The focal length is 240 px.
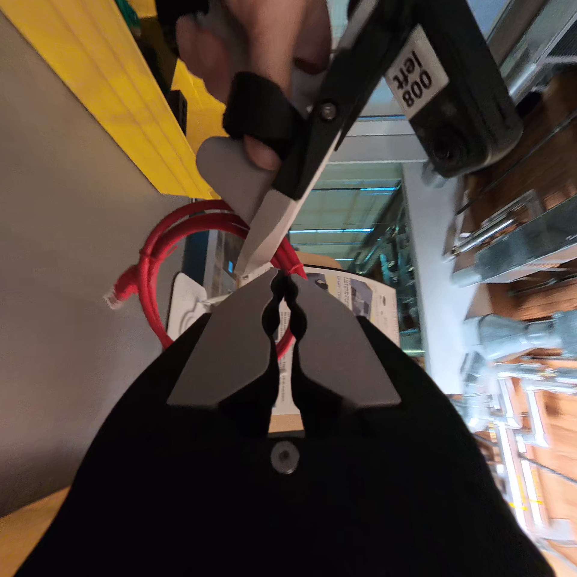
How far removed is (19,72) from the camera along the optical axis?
0.208 metres

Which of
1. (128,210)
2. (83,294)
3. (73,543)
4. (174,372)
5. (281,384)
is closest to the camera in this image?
(73,543)

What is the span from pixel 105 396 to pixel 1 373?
125 millimetres

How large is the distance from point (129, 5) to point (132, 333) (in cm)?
41.5

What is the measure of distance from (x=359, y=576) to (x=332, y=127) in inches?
4.99

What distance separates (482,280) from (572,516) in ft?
7.397

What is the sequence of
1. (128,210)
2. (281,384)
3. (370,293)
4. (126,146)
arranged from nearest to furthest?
(126,146) → (128,210) → (281,384) → (370,293)

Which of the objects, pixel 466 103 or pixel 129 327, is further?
pixel 129 327

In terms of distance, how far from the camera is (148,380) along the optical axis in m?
0.070

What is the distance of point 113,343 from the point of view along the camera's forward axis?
31.3 cm

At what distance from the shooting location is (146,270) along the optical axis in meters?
0.160

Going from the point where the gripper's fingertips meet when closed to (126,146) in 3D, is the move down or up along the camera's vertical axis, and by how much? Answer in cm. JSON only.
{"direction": "up", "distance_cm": 17.9}

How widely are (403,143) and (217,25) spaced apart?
3920 mm

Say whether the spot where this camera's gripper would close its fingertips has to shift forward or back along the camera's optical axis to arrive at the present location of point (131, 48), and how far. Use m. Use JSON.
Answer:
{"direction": "forward", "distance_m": 0.062}

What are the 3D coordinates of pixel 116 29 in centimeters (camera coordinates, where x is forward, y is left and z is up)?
(19.6, 14.0, 21.1)

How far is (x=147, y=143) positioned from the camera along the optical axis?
1.006 feet

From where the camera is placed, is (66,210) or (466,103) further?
(66,210)

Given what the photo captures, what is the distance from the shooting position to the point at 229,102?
0.104 m

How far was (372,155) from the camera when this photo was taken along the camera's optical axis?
3.196 m

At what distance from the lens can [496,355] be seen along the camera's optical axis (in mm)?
2303

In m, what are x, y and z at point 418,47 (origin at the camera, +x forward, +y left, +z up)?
(0.123, -0.066, 0.123)

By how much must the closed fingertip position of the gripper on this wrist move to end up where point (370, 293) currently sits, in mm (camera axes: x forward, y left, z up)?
(436, -199, -18)

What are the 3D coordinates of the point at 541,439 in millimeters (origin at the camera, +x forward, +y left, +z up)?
(2066, -2158, -1289)

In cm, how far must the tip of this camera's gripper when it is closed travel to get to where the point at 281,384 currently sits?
34.1

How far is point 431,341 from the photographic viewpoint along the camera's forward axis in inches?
105.67

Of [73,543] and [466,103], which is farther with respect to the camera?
[466,103]

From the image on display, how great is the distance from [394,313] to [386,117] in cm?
346.3
